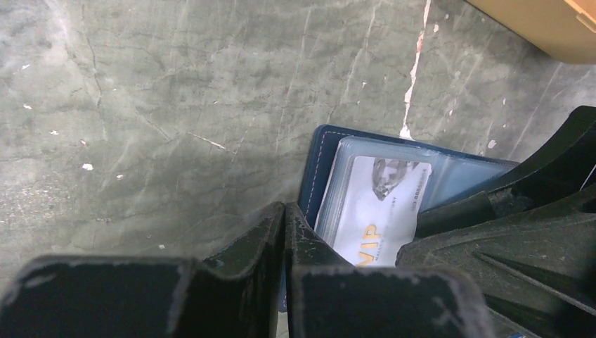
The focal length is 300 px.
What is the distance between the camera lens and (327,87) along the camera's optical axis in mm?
143

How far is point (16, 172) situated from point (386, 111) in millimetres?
159

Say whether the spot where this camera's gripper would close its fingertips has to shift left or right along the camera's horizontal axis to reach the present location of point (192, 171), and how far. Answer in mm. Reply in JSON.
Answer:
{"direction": "left", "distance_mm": 38}

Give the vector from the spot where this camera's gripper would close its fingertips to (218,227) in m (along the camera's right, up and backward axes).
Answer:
(-0.031, -0.009, 0.008)

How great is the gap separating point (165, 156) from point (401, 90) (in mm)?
122

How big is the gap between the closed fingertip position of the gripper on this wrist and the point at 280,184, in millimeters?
11

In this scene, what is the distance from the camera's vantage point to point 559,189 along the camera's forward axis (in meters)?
0.155

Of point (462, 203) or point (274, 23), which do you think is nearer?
point (274, 23)

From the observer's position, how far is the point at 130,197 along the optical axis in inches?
4.80

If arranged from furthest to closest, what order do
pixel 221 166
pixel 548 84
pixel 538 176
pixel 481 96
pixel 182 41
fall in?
pixel 548 84 → pixel 481 96 → pixel 538 176 → pixel 221 166 → pixel 182 41

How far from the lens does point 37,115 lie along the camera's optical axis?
10.2 cm

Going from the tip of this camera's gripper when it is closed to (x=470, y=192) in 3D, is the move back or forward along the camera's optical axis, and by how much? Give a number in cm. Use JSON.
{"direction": "forward", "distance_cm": 3.6}

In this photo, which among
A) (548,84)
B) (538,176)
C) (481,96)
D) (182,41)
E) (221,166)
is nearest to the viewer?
(182,41)

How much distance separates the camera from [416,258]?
147mm

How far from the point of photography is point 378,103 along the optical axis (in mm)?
158

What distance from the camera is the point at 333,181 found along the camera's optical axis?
0.146 metres

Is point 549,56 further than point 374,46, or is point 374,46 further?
point 549,56

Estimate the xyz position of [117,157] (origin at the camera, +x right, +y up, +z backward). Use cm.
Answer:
(-6.9, 0.5, -11.6)

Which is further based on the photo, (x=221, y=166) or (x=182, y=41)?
(x=221, y=166)

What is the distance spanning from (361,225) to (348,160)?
3.8 cm

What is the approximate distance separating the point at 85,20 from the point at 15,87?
0.031 metres

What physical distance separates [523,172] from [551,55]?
9.3cm

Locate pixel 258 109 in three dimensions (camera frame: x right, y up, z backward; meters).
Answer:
(-0.017, 0.027, -0.133)

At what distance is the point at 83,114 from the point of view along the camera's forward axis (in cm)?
10.7

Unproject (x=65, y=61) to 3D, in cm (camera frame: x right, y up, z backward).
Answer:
(-7.8, 3.7, -10.1)

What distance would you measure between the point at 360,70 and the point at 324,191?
0.203 ft

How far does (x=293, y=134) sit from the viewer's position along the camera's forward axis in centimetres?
14.3
